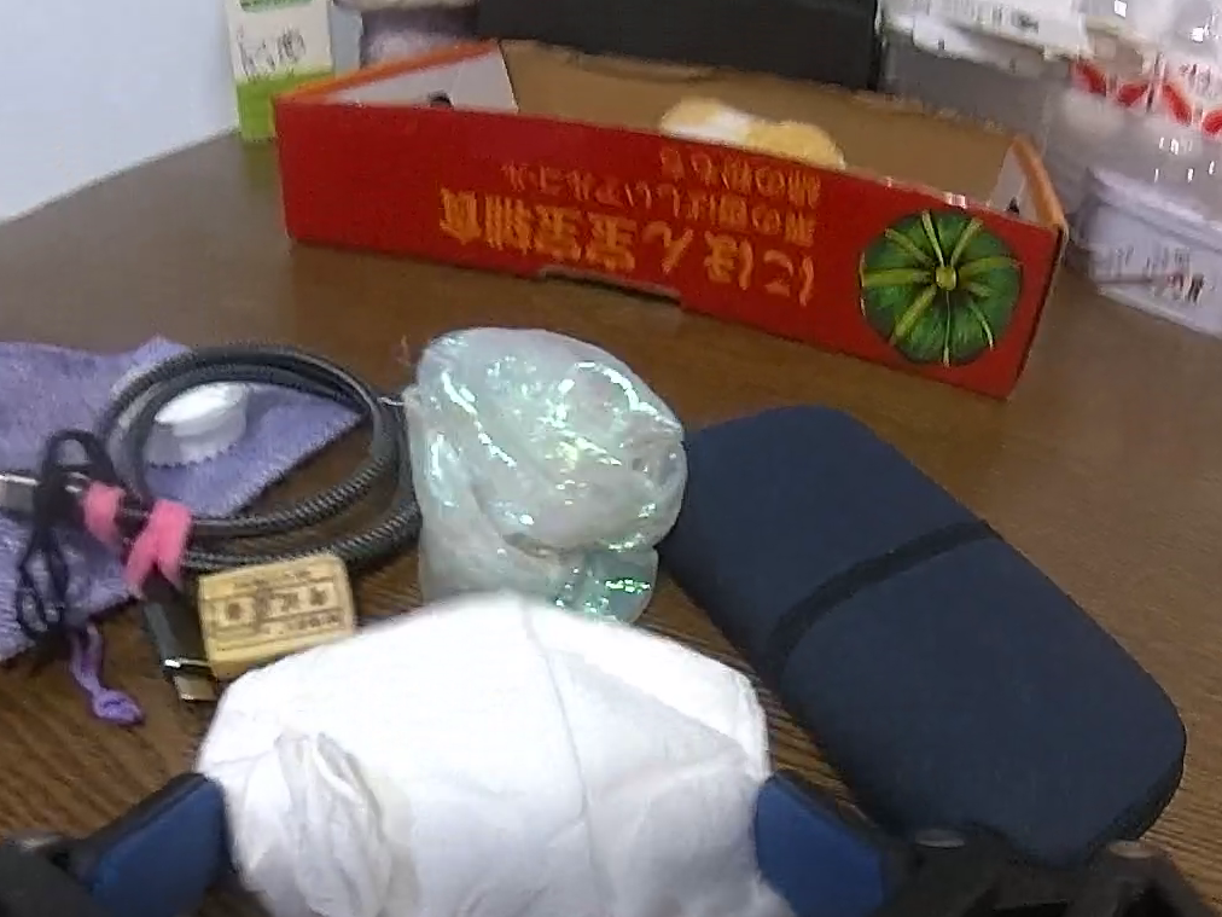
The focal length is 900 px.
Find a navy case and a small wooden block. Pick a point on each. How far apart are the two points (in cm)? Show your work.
Navy case: at (954, 685), depth ≈ 14.9 cm
Small wooden block: at (262, 614), depth ≈ 17.9 cm
Difference across the image ≈ 13.3 cm
Depth difference = 17.9 − 14.9 = 3.0 cm
Straight-line distance = √(difference across the image² + depth difference²) = √(13.3² + 3.0²) = 13.6 cm
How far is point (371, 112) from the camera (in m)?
0.331
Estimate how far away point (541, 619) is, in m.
0.136
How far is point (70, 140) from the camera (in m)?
0.876
